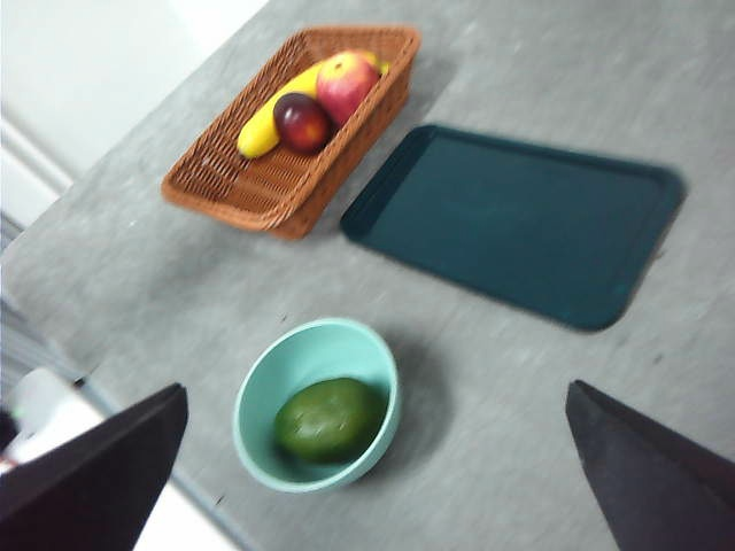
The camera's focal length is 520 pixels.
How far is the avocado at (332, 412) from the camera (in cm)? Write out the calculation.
True size ≈ 6.1 cm
Endpoints: (308, 461), (349, 379)
Size in pixels = √((349 - 308)² + (461 - 379)²) = 92 px
Distance = focal length · true size / size in pixels = 520 · 6.1 / 92 = 34.5 cm
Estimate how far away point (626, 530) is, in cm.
9.9
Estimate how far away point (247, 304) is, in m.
0.498
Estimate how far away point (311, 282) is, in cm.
48.6
